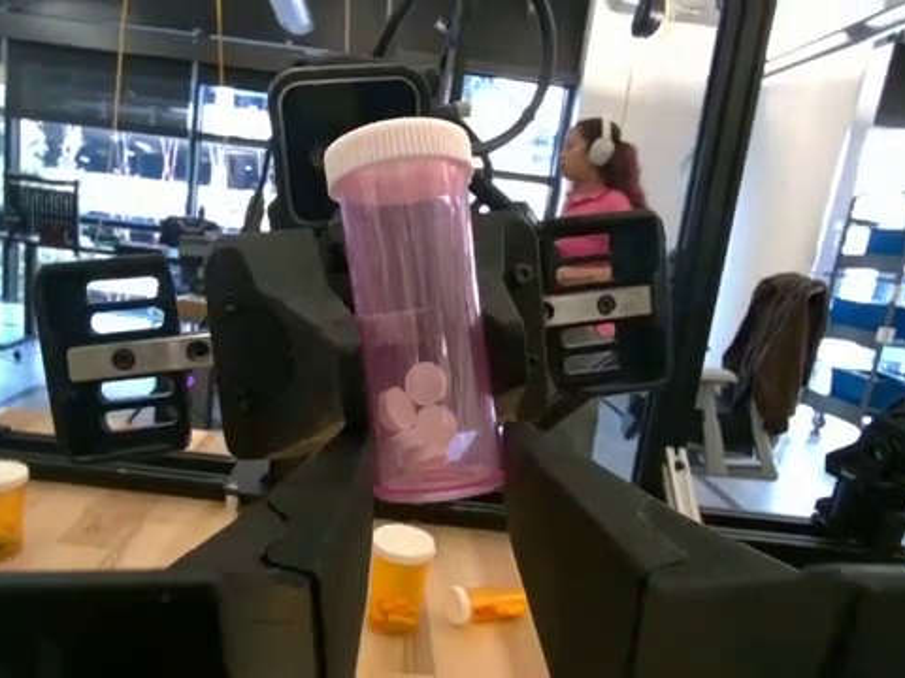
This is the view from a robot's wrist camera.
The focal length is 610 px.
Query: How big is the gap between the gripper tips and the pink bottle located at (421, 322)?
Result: 1.0 inches.
